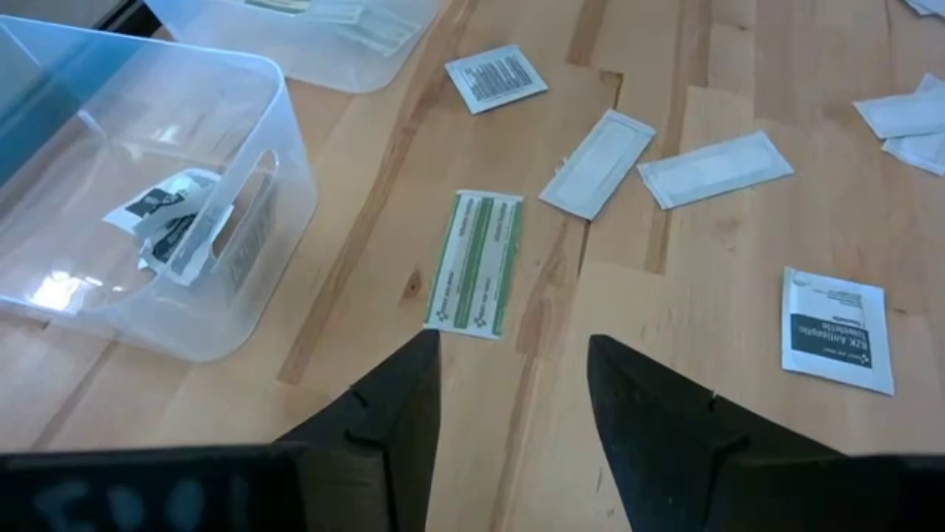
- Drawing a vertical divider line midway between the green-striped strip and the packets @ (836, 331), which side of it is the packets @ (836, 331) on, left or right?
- right
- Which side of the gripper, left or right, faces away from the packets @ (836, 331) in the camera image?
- left
